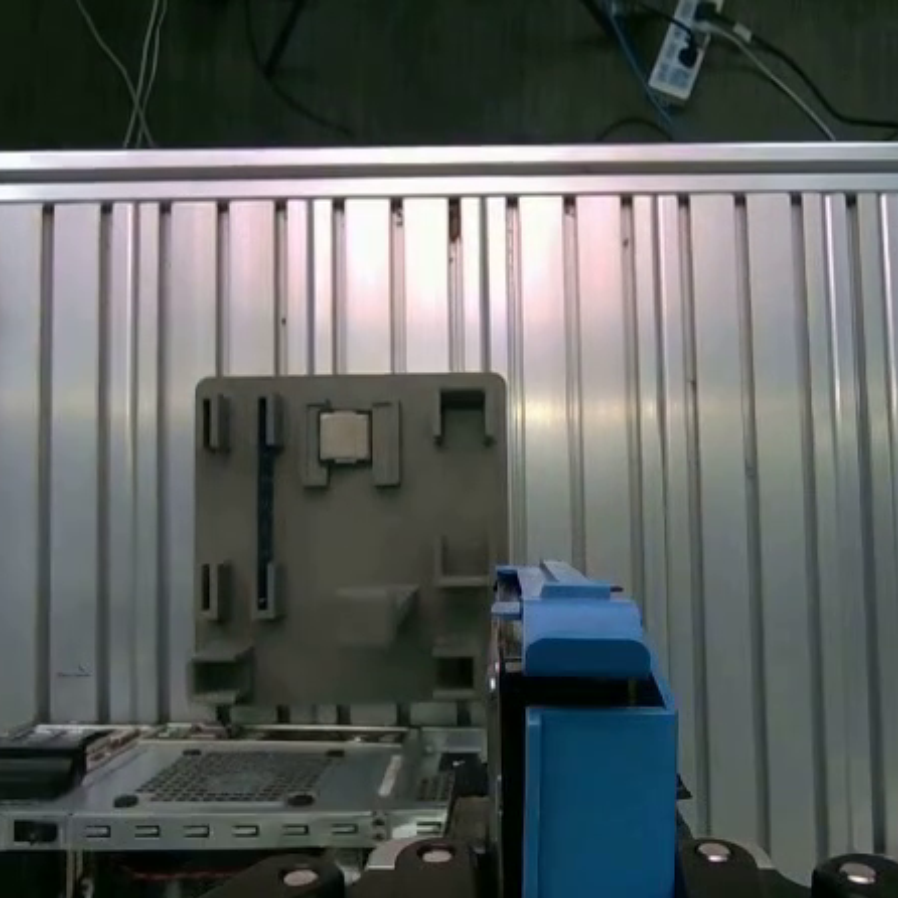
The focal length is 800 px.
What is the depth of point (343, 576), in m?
0.530
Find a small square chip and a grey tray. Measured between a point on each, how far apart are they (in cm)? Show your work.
Small square chip: pixel (347, 435), depth ≈ 52.6 cm
Grey tray: pixel (355, 532), depth ≈ 53.1 cm
Gap in the image plane ≈ 6.4 cm
Depth gap = 53.1 − 52.6 = 0.5 cm
Total distance = √(gap in the image plane² + depth gap²) = √(6.4² + 0.5²) = 6.4 cm
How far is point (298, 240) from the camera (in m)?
0.550
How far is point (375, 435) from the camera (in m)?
0.528
